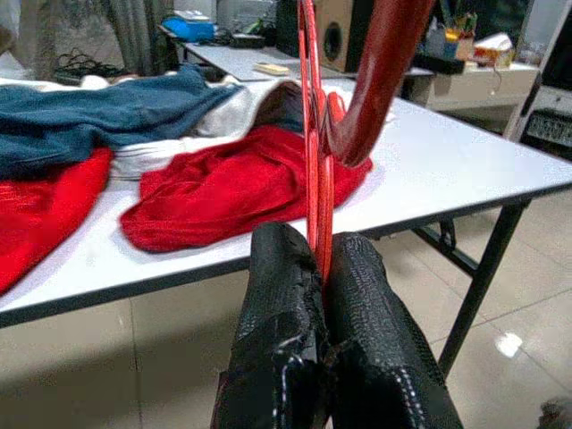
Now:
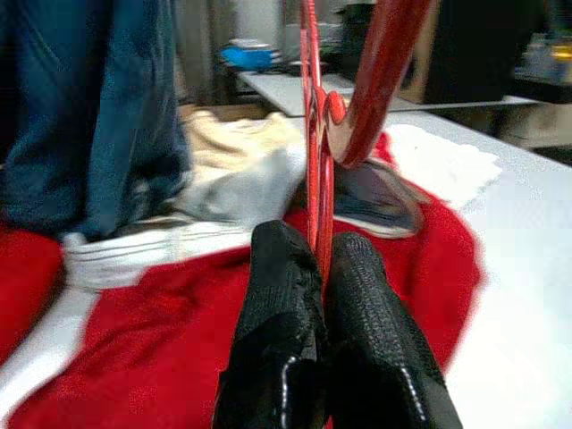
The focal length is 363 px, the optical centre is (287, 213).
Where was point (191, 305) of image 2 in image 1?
[204, 174]
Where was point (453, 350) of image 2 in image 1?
[352, 189]
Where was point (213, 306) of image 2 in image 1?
[219, 171]
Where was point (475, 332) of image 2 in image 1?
[366, 188]
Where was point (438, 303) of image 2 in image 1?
[345, 170]
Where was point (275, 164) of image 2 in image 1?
[247, 95]
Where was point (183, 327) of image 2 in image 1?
[205, 180]
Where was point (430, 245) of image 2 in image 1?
hidden
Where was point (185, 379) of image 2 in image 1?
[213, 197]
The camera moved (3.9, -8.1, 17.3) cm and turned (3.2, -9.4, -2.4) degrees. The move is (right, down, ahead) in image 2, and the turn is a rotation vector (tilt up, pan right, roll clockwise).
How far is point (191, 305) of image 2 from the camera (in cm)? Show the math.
In image 1: (204, 174)
Lens distortion: small
Without the rotation = (204, 174) rotated by (-3.2, 9.4, 2.4) degrees = (266, 193)
Disparity in y = 193 - 305 = -112 px
Pixels from centre = 193 - 213 = -20 px
Depth = (focal length * move down - pixels from centre * move ahead) / disparity = (363 * (-8.1) - (-20) * 17.3) / (-112) = (-2940.3 - (-346)) / (-112) = -2594.3 / (-112) = 23.2 cm
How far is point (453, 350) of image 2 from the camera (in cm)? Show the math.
In image 1: (352, 189)
Lens distortion: small
Without the rotation = (352, 189) rotated by (-3.2, 9.4, 2.4) degrees = (416, 213)
Disparity in y = 213 - 350 = -137 px
Pixels from centre = 213 - 213 = 0 px
Depth = (focal length * move down - pixels from centre * move ahead) / disparity = (363 * (-8.1) - 0 * 17.3) / (-137) = (-2940.3 - 0) / (-137) = -2940.3 / (-137) = 21.5 cm
